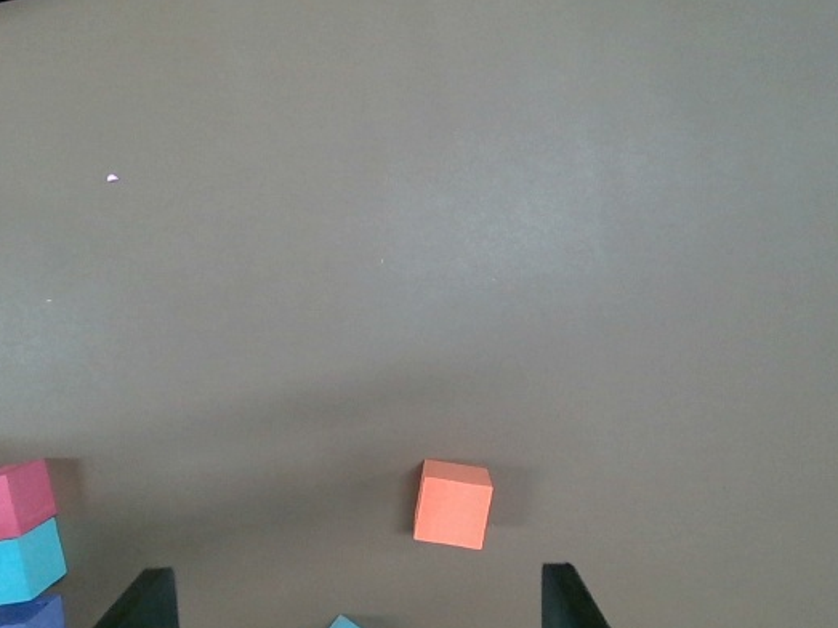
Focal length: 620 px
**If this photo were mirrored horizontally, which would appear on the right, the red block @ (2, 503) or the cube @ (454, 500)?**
The red block.

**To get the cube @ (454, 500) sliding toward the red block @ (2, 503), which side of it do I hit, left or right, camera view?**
Right.

